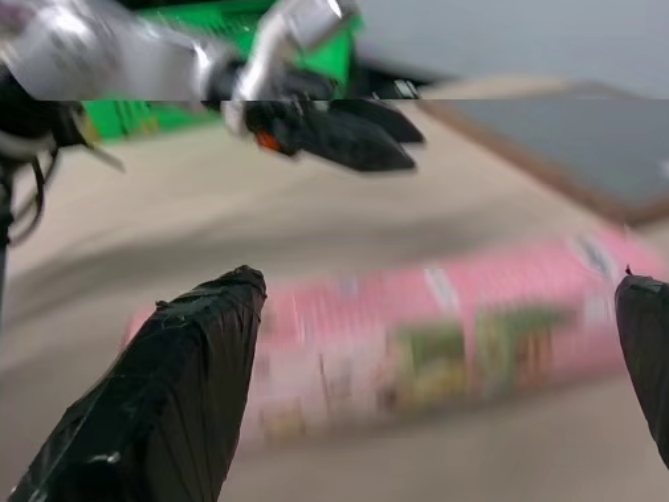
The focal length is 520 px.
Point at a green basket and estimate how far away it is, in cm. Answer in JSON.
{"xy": [118, 121], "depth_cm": 65.3}
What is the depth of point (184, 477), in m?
0.07
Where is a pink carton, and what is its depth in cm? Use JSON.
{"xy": [378, 346], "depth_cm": 23.4}
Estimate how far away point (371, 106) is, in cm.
35.1
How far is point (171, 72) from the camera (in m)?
0.32
